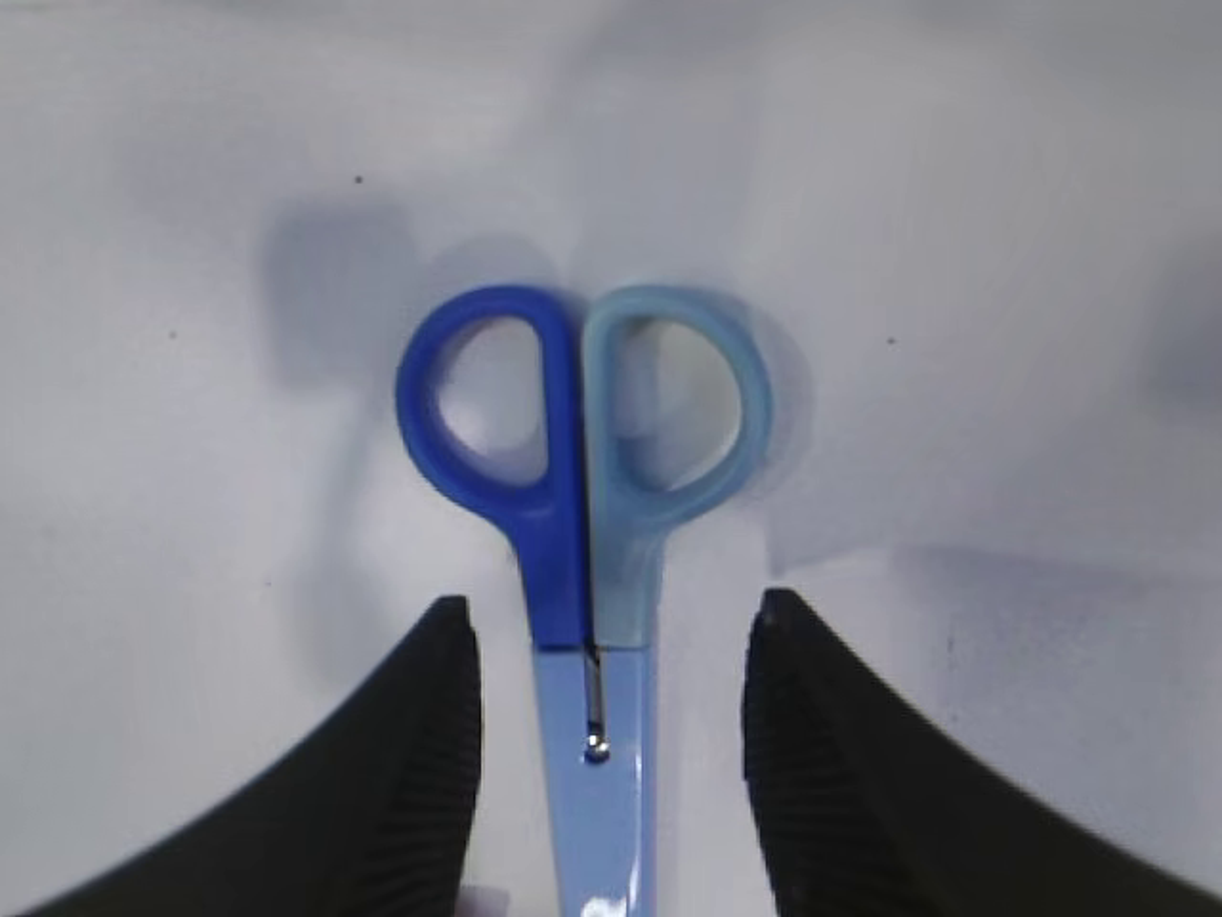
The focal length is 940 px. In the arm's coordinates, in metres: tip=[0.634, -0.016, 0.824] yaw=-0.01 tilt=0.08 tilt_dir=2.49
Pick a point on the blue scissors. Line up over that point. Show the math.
Blue scissors: pixel (583, 478)
Spot straight below the gripper: (611, 553)
Error right in the image ~ -0.005 m
Error up in the image ~ 0.010 m
Image right, in the arm's axes = (cos(yaw), sin(yaw)) = (cos(-0.01), sin(-0.01)) = (1.000, -0.010)
Image up, in the arm's axes = (-sin(yaw), cos(yaw)) = (0.010, 1.000)
Move = error right * image right + error up * image up = -0.005 * (1.000, -0.010) + 0.010 * (0.010, 1.000) = (-0.005, 0.010) m
Goal = tip + move = (0.634, -0.016) + (-0.005, 0.010) = (0.629, -0.006) m
Length of the move = sqrt((-0.005)**2 + 0.010**2) = 0.011 m
Already lined up (within 0.02 m)? 0.011 < 0.02, so yes
